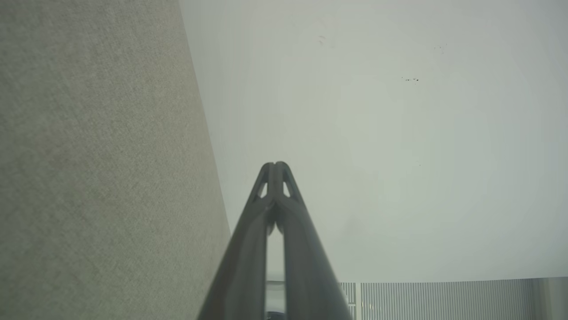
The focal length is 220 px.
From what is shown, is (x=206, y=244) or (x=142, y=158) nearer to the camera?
(x=142, y=158)

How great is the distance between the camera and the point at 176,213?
0.827 feet

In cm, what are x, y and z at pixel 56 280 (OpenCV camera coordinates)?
(-14.1, 7.9, 12.4)

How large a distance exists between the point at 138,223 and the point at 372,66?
1.539 feet

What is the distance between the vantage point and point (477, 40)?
0.41m

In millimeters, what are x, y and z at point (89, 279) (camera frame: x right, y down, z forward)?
(-138, 90, 146)

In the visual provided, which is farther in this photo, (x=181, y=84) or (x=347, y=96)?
(x=347, y=96)

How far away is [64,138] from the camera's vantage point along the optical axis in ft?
0.41

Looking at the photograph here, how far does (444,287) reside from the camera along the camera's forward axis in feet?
2.86

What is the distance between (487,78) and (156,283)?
0.68 m

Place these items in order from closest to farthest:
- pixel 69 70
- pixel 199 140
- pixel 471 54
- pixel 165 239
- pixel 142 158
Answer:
pixel 69 70 < pixel 142 158 < pixel 165 239 < pixel 199 140 < pixel 471 54

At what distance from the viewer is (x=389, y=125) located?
1.657 ft

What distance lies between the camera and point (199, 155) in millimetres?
311

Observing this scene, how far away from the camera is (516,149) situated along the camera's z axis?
53.6 cm

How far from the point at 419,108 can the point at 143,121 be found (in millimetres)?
522

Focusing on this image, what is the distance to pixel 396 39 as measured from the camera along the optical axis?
0.42 m

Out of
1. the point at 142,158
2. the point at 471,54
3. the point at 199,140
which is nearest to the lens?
the point at 142,158

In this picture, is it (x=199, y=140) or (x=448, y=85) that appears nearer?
(x=199, y=140)

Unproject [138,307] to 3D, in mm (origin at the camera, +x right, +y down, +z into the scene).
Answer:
(-136, 145, 195)

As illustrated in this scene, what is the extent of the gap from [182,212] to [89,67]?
0.592 ft

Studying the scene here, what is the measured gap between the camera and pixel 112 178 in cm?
16.2

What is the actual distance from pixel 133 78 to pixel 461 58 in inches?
21.98

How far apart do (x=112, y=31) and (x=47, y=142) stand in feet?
0.31
